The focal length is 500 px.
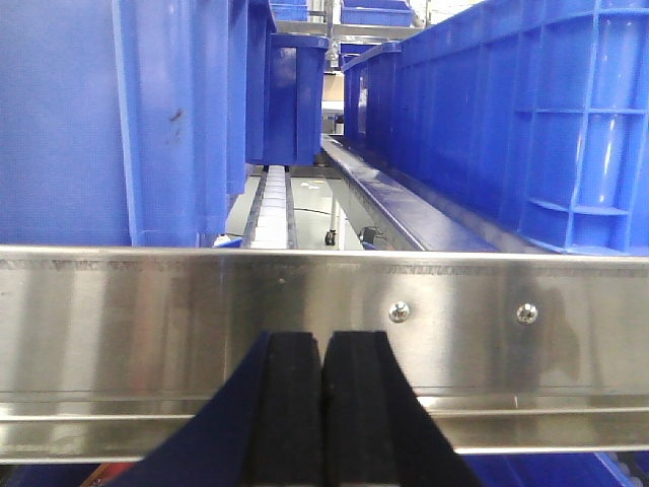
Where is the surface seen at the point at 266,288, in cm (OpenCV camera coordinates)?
(-2.0, 2.9, 21.6)

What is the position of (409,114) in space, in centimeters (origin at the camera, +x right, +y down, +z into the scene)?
(11.2, -12.6, 58.5)

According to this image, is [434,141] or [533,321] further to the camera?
[434,141]

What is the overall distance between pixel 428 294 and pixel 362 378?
0.456 ft

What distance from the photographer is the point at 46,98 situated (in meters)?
0.216

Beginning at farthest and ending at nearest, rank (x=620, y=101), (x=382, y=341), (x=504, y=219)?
(x=504, y=219) → (x=620, y=101) → (x=382, y=341)

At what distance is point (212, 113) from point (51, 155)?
0.078 m

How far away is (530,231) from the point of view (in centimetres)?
30.3

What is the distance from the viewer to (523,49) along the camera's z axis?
318mm

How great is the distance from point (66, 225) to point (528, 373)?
0.226 m

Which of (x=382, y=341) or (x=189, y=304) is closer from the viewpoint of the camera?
(x=382, y=341)

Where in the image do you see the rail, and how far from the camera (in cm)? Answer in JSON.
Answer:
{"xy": [456, 325], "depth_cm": 22.6}

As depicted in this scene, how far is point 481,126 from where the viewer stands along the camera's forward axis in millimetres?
389

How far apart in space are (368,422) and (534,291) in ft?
0.575

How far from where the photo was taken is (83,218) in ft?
0.762

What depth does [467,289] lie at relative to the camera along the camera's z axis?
8.80 inches

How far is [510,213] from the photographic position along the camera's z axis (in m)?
0.332

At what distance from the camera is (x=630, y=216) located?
0.889 ft
